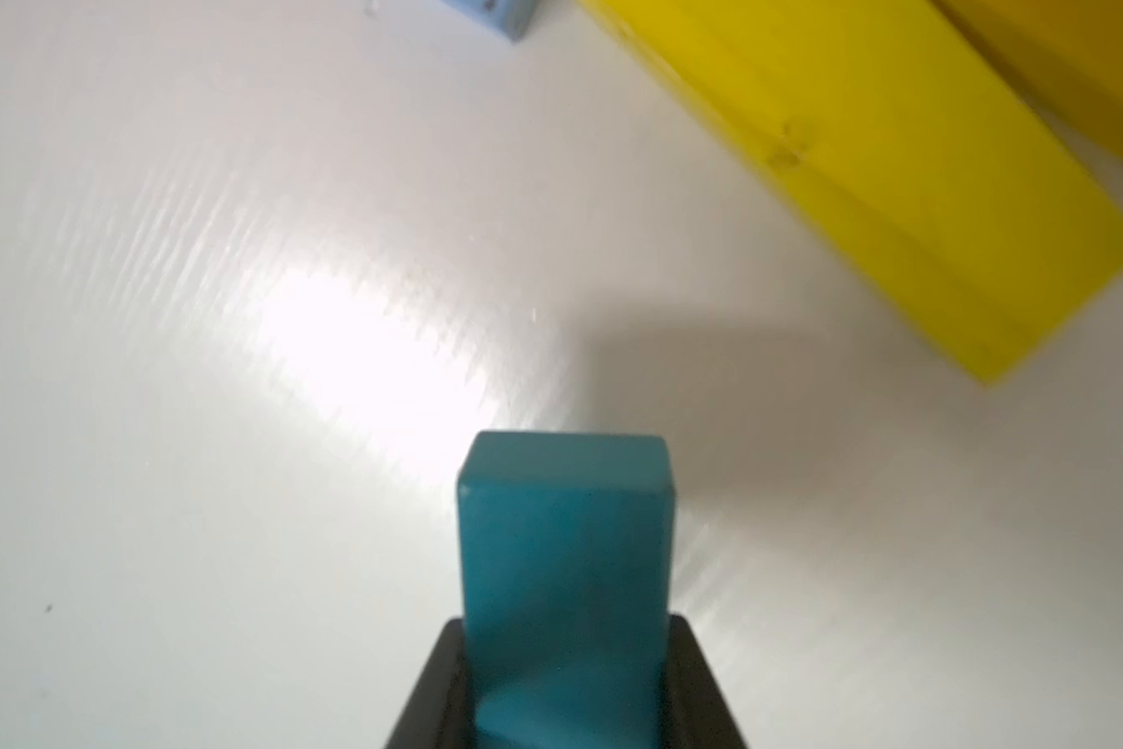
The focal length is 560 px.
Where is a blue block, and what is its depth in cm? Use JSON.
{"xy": [567, 502], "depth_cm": 7.5}
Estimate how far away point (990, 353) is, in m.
0.089
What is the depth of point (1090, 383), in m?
0.102
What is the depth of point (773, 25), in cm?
7.9
